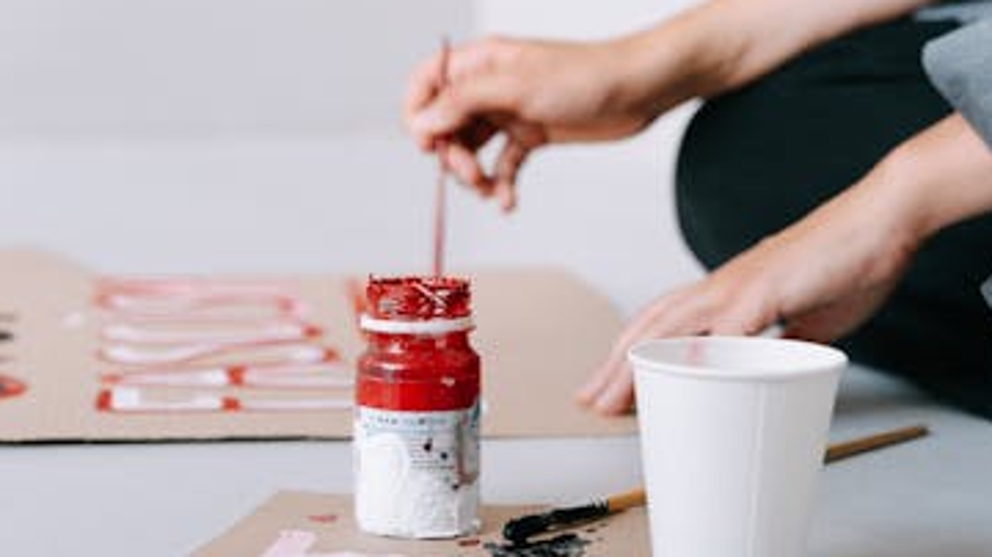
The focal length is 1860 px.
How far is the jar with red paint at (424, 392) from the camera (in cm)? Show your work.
Endpoints: (416, 276), (416, 539)
Physical span ≈ 15.4 cm
Span in the image = 539 - 276 = 263 px
Depth = focal length × physical span / span in the image = 1860 × 15.4 / 263 = 108.9 cm
